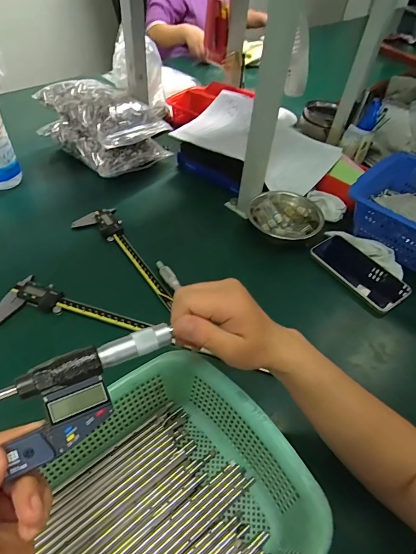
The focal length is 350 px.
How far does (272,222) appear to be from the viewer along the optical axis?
0.60 m

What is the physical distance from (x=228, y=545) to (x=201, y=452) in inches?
3.32

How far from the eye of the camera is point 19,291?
49.3 centimetres

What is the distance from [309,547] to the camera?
0.26 meters

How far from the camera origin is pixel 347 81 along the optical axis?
2.373ft

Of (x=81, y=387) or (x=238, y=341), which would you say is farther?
(x=238, y=341)

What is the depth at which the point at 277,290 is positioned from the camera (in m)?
0.57

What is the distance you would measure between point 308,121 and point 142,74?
1.392 feet

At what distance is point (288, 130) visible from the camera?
2.363 ft

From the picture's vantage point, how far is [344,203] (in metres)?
0.67

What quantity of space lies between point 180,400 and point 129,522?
12.2cm

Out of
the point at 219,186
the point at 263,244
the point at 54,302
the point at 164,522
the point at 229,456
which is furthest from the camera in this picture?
the point at 219,186

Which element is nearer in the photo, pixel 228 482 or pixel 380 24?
pixel 228 482

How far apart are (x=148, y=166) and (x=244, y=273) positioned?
0.33 meters

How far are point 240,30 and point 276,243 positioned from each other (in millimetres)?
602

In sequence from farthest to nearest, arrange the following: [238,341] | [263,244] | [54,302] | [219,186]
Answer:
[219,186]
[263,244]
[54,302]
[238,341]

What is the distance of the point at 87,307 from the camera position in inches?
19.19

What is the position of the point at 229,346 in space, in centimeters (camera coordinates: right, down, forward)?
(1.6, 5.2, 25.9)

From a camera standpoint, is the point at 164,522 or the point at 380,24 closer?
the point at 164,522

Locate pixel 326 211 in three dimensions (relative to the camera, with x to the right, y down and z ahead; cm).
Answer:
(22.3, -12.2, 65.0)

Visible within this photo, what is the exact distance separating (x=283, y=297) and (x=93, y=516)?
378 millimetres

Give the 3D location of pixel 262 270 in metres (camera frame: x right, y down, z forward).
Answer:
(0.092, -0.011, 0.585)

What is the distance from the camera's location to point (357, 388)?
0.32m
